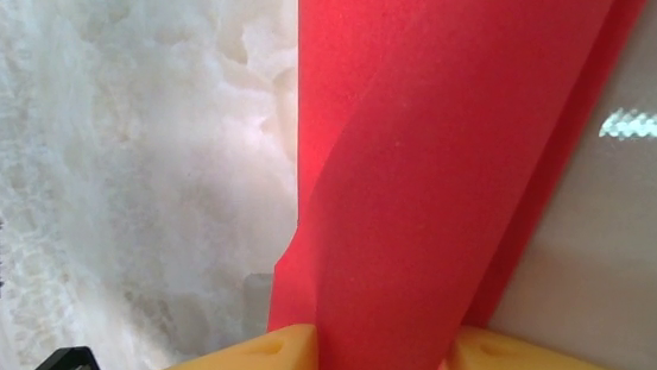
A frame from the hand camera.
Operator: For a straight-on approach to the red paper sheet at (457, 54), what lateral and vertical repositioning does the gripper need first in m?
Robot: 0.011 to the right / 0.058 up
